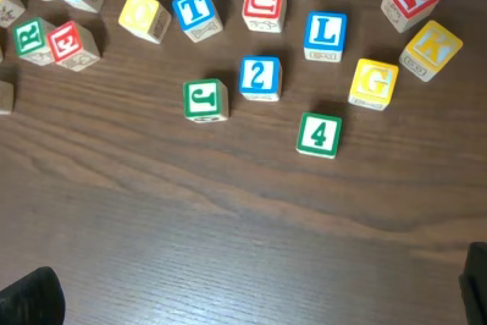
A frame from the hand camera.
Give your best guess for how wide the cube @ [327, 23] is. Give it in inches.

I'd estimate 1.2 in.

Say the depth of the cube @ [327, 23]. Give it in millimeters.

Roughly 310 mm from the viewpoint.

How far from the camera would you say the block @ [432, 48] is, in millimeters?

Its depth is about 294 mm.

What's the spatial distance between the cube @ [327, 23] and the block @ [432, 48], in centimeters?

About 8.0 cm.

